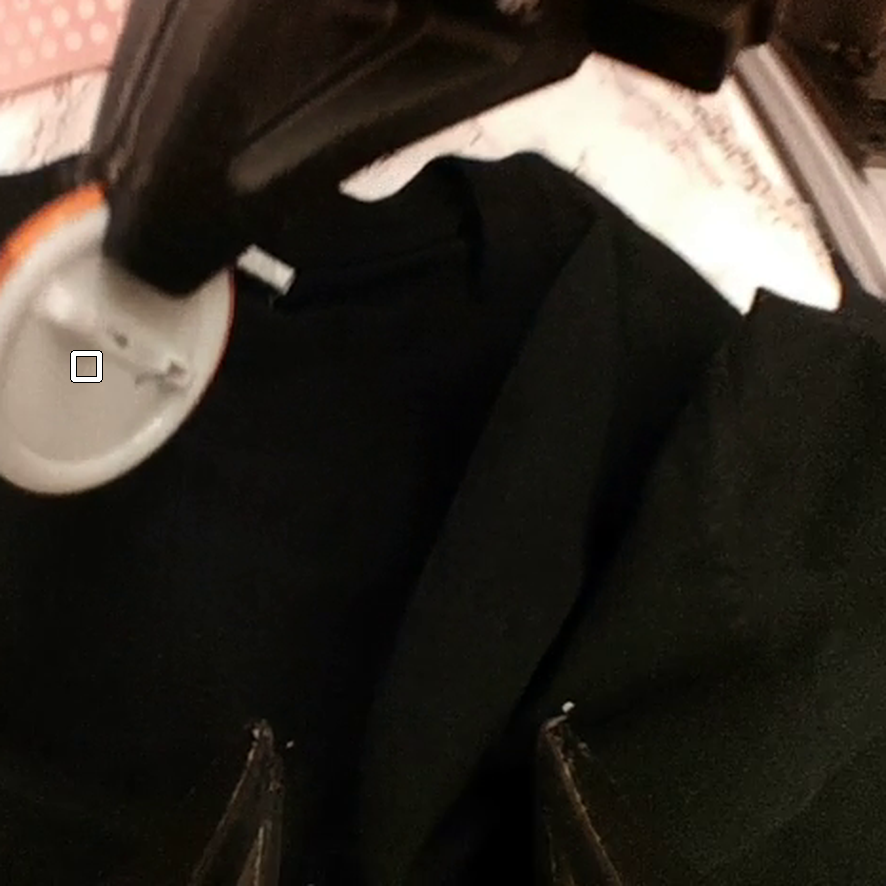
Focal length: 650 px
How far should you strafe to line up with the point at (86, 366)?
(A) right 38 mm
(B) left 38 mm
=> B
